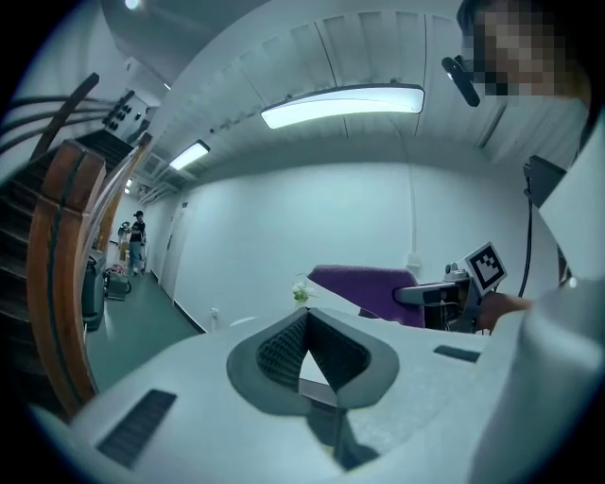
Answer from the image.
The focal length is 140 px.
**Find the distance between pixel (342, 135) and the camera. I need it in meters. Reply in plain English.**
Pixel (342, 135) lies at roughly 1.365 m from the camera.

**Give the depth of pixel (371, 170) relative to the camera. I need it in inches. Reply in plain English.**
Along the camera's viewing axis, pixel (371, 170) is 44.8 in out.

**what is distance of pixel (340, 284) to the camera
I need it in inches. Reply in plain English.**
From where the picture was taken, pixel (340, 284) is about 8.9 in away.

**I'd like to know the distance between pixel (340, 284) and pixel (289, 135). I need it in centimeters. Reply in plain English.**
Pixel (340, 284) and pixel (289, 135) are 185.7 cm apart.

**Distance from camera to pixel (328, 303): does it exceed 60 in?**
nope

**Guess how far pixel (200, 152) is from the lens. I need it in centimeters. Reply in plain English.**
Pixel (200, 152) is at a depth of 144.7 cm.

